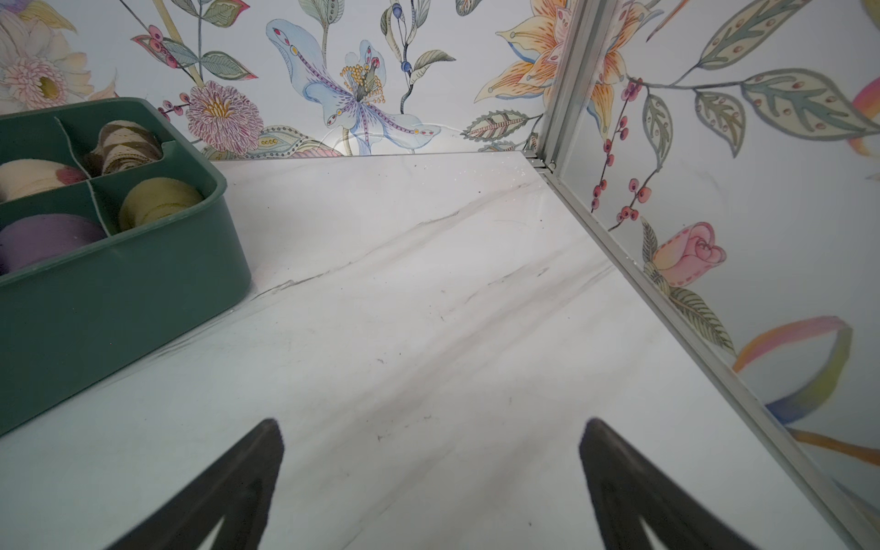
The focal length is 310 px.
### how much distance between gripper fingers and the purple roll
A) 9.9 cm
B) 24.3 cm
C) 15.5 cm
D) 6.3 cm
B) 24.3 cm

